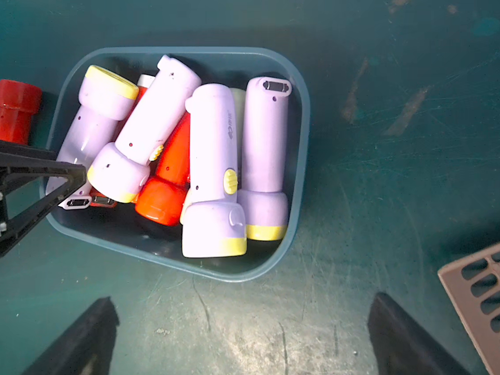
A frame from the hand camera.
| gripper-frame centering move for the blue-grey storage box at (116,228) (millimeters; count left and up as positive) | +112, -92 |
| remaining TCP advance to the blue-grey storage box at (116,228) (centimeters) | 15.5 |
